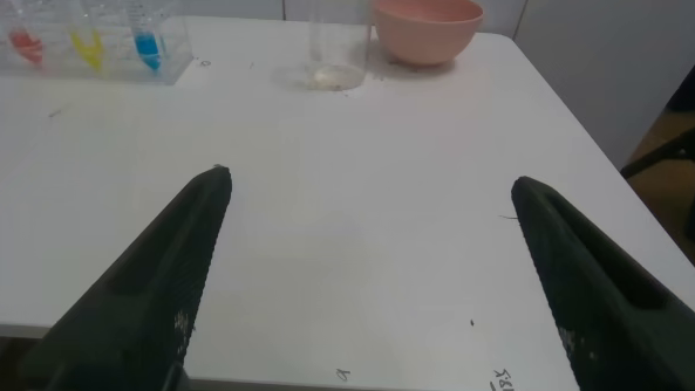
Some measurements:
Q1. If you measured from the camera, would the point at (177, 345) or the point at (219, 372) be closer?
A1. point at (177, 345)

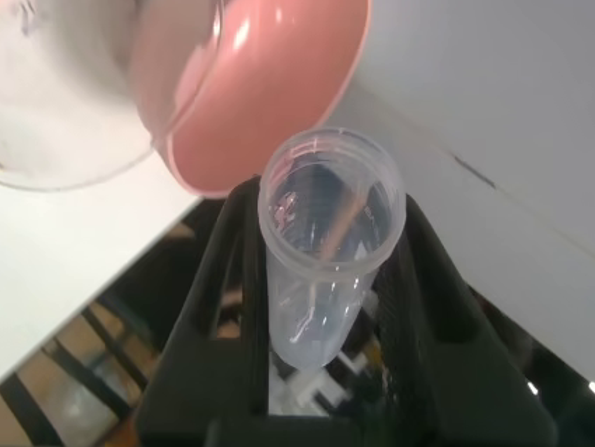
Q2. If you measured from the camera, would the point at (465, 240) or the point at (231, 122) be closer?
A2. point at (231, 122)

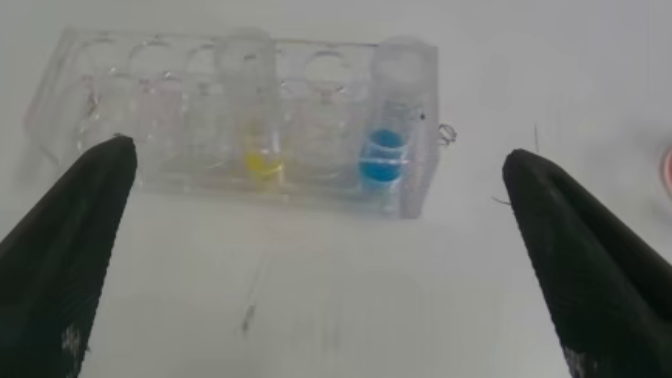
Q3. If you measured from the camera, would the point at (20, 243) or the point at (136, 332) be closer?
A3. point at (20, 243)

